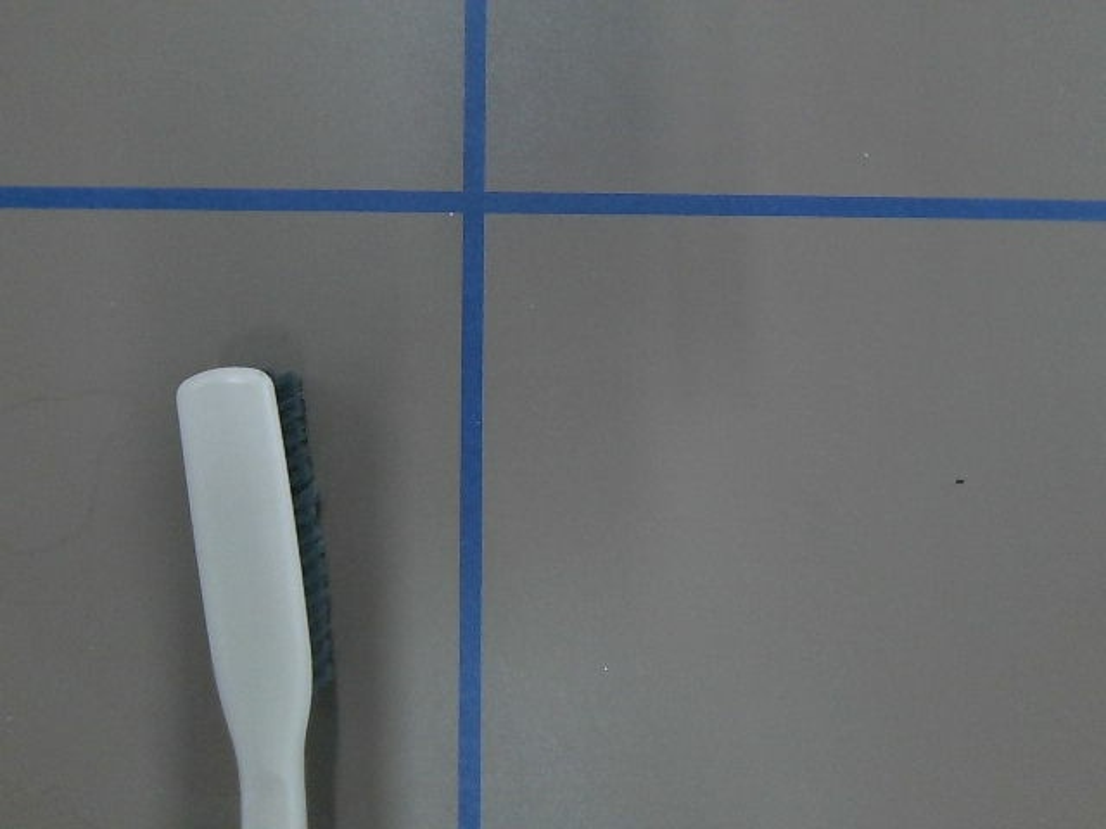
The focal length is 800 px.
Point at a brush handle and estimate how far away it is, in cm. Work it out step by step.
Location: (239, 496)
Edge pixels: (204, 605), (302, 593)
Size in pixels = √((302 − 204)² + (605 − 593)²) = 99 px
Real size ≈ 3.8 cm
Distance = focal length × real size / size in pixels = 800 × 3.8 / 99 = 30.7 cm
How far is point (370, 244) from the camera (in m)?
0.371
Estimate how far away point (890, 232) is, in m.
0.381
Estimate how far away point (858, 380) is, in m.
0.378
